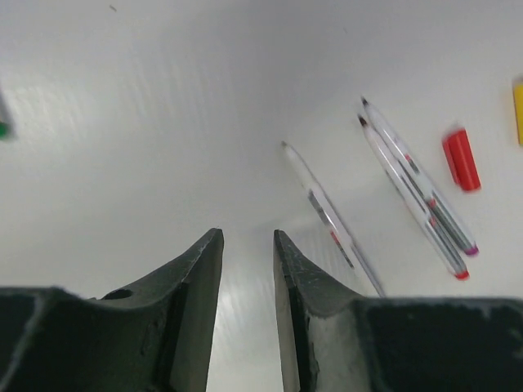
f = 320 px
How long is the red cap seen at (x=456, y=146) in reality? [centimeters] Leave out the unit.
Answer:
4.2
What's the distance from my viewpoint to the pen seen at (x=431, y=195)? [centimeters] Leave out the unit.
Answer:
20.8
